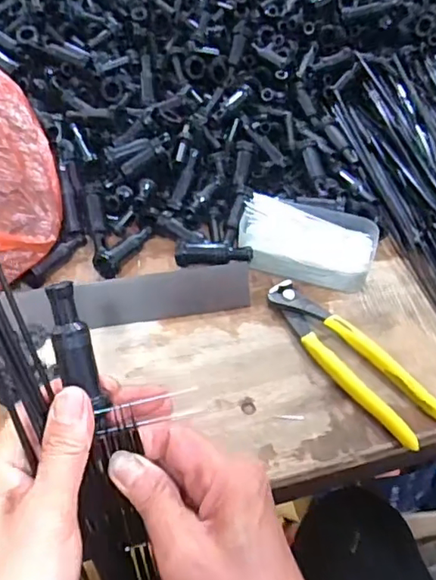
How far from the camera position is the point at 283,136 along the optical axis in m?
0.607

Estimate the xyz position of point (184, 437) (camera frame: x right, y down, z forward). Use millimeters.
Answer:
(-17, 73, 277)

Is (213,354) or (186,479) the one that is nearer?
(186,479)

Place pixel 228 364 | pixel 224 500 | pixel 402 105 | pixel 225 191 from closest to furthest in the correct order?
pixel 224 500 → pixel 228 364 → pixel 225 191 → pixel 402 105

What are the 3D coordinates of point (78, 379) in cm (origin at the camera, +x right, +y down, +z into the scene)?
(-6.7, 4.3, 27.1)

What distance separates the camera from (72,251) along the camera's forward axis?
0.507 m

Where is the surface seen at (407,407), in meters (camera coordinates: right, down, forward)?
(0.143, 0.089, 0.423)

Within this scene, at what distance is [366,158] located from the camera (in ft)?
1.974

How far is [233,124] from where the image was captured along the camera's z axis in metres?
0.603

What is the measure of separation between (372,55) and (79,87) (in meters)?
0.346

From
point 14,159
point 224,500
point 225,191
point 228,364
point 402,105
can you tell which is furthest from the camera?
point 402,105

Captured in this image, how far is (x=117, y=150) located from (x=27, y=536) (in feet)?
1.272

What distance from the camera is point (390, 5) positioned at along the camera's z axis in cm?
70.3

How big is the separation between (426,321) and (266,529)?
29.1cm

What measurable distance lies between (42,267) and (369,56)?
18.44 inches

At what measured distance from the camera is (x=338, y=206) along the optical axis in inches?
20.53

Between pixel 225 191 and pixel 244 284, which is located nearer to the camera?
pixel 244 284

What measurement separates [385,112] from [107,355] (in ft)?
1.378

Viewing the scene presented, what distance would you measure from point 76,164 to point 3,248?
13.0 centimetres

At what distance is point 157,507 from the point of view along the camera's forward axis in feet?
0.863

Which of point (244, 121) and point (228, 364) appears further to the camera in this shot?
point (244, 121)

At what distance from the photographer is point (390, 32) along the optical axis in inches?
27.62

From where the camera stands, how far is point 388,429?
402mm
